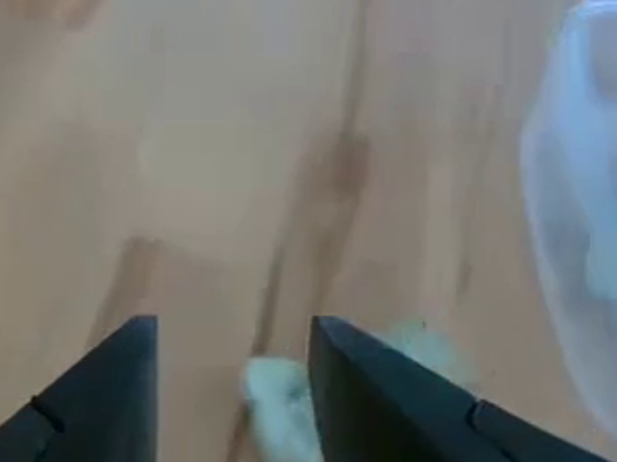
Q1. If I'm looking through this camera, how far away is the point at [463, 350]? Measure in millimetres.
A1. Somewhere near 202 millimetres.

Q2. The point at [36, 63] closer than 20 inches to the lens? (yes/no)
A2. yes

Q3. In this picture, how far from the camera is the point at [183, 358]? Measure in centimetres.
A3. Maybe 18.1 centimetres.

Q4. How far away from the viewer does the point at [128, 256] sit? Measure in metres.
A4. Estimated at 0.194 metres.

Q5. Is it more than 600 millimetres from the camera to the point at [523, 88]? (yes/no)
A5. no

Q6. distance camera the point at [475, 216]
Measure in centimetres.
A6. About 23.1 centimetres from the camera.

